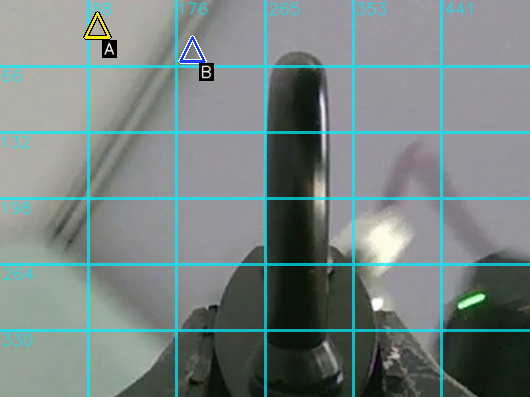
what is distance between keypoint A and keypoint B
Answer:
0.147 m
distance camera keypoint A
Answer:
0.843 m
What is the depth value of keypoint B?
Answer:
0.960 m
